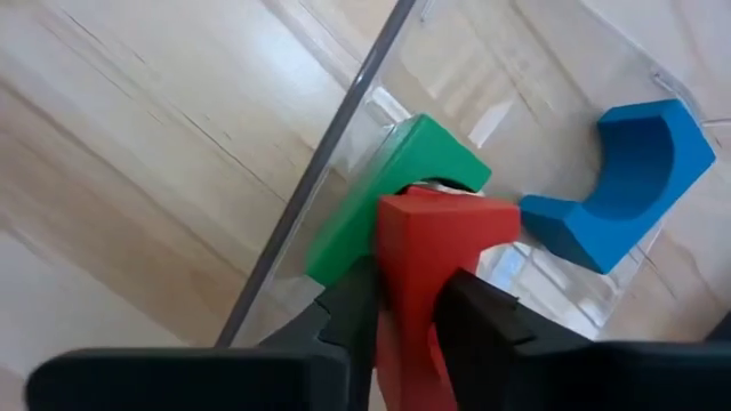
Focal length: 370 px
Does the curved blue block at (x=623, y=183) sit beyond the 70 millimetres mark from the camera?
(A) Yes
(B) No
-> A
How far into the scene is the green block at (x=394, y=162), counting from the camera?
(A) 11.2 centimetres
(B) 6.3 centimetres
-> A
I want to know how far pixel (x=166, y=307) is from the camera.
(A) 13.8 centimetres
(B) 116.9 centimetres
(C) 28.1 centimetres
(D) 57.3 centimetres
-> A
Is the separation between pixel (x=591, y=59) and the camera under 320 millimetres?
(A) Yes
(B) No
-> A
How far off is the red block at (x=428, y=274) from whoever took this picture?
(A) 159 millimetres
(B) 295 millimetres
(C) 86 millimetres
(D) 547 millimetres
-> C
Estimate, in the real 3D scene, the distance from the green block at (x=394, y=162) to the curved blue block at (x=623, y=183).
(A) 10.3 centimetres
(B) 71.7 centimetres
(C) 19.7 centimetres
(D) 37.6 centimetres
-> A
